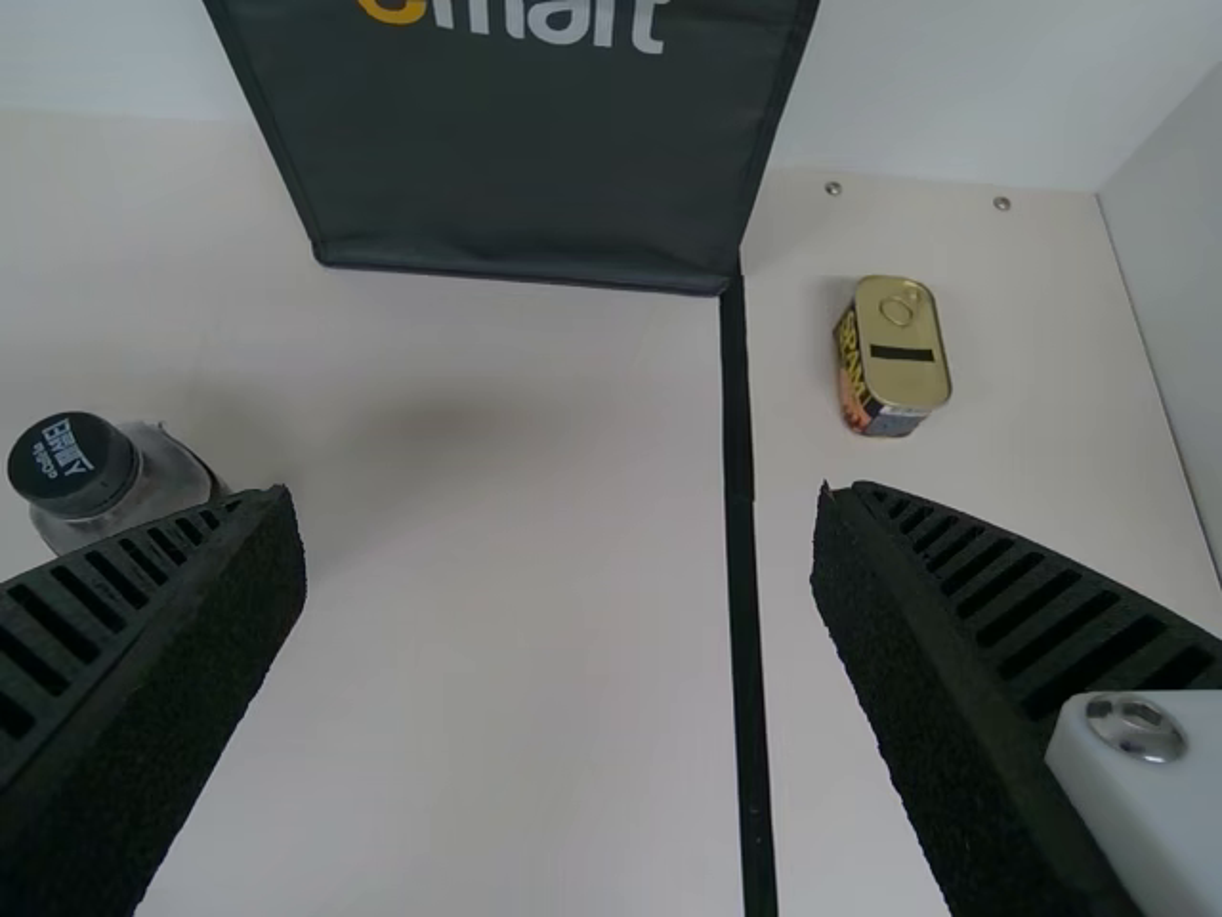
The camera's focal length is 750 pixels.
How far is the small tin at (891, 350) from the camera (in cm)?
50.2
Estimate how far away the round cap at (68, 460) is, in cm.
28.9
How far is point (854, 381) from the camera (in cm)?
48.3
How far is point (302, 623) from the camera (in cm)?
42.1
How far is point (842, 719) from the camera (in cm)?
42.1
